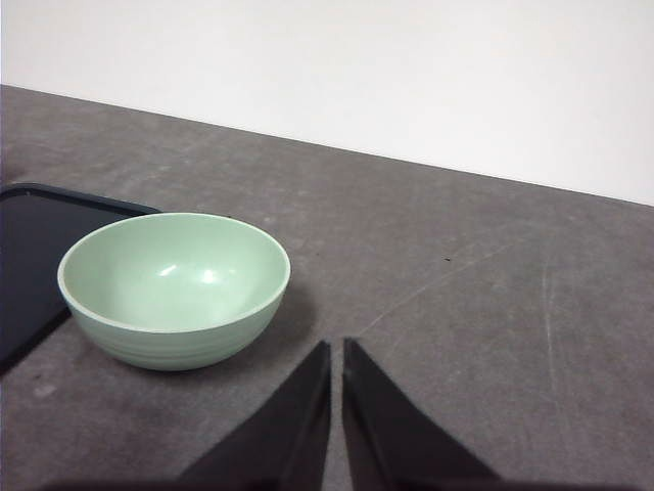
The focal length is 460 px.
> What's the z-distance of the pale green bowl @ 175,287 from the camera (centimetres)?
34.5 centimetres
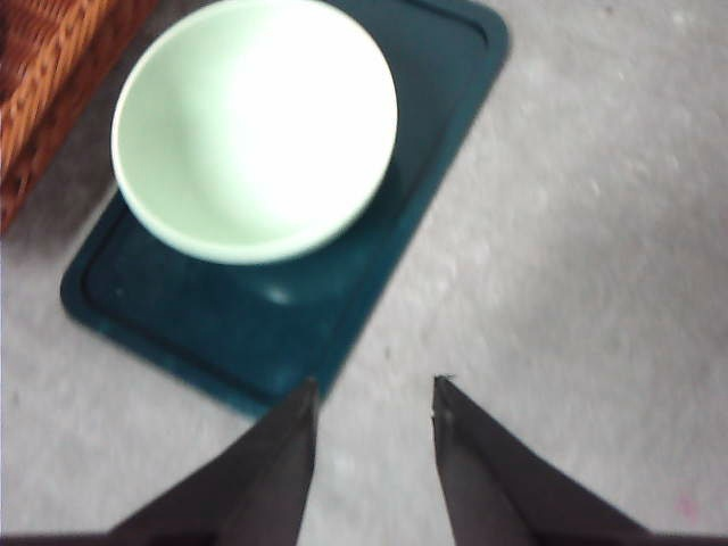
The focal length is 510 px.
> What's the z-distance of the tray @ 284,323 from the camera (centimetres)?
27.4 centimetres
